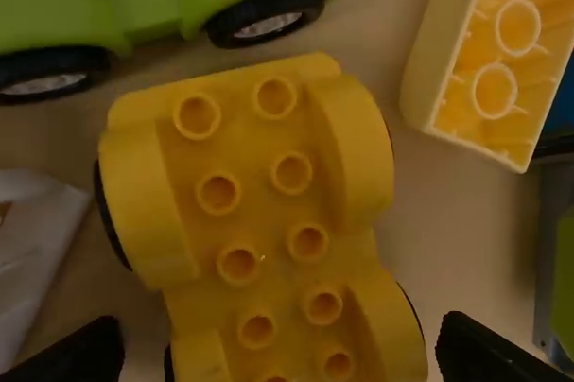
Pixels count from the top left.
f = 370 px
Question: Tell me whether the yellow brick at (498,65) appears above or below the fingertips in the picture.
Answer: Above.

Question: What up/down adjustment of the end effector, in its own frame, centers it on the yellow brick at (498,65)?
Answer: Up 6.3 centimetres.

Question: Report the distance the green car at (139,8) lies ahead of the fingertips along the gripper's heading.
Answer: 0.9 centimetres.

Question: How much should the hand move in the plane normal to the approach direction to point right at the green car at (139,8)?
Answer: Left 2.7 centimetres, up 7.5 centimetres.

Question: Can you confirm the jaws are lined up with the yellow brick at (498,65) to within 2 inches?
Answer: Nope.

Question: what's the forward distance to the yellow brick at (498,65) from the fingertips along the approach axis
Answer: 2.8 centimetres.

